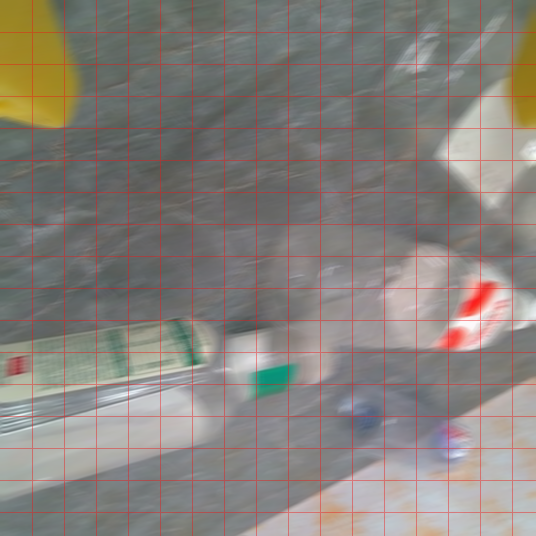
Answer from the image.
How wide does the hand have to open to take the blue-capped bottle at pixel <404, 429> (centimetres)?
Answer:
Best guess: 5.3 centimetres.
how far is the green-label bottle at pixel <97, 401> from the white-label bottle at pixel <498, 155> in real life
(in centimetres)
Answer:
My estimate is 28.3 centimetres.
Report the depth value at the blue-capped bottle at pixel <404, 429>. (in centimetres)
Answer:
It's 35.2 centimetres away.
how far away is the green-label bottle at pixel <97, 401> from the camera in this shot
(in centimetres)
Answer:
Somewhere near 19.5 centimetres.
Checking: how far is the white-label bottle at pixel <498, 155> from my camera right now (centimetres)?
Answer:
Somewhere near 29.4 centimetres.
